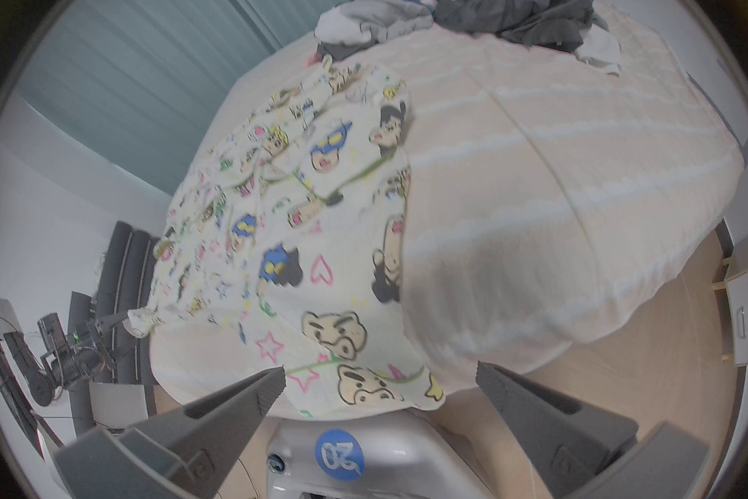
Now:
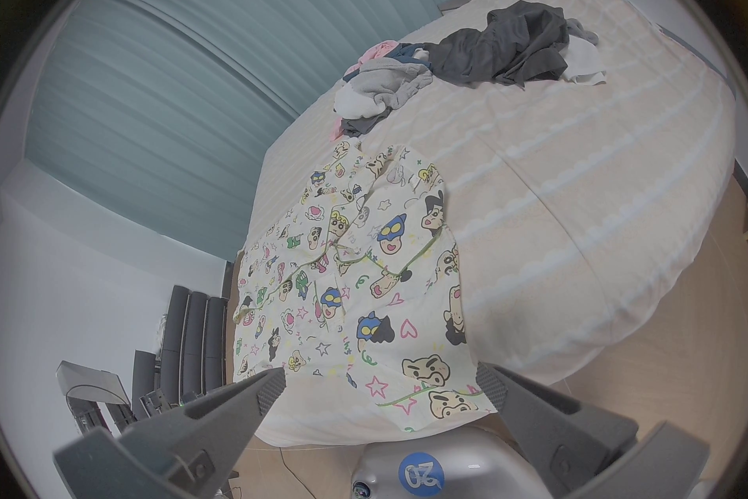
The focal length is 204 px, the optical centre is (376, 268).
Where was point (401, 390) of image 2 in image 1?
[300, 356]
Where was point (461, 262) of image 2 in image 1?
[412, 191]
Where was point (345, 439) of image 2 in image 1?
hidden
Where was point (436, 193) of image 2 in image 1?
[397, 104]
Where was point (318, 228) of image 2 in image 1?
[255, 148]
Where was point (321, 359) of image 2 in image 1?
[220, 303]
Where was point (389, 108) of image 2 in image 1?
[375, 40]
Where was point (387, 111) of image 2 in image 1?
[372, 43]
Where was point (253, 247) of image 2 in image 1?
[190, 173]
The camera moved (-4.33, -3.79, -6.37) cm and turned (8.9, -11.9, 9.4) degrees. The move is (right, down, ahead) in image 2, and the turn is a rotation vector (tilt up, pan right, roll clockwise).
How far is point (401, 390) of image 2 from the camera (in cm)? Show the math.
Match in image 1: (300, 356)
Lens distortion: too large to triangulate
Estimated depth ~ 20.9 cm
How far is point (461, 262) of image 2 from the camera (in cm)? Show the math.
Match in image 1: (412, 191)
Lens distortion: small
Without the rotation = (412, 191) rotated by (-8.9, 11.9, -9.4) degrees = (444, 214)
Shift in y = 214 - 262 = -48 px
Pixels from centre = 214 - 268 = -54 px
Depth = (focal length * move down - pixels from centre * move ahead) / shift = (204 * (-3.79) - (-54) * (-6.37)) / (-48) = (-773.16 - 343.98) / (-48) = -1117.14 / (-48) = 23.3 cm
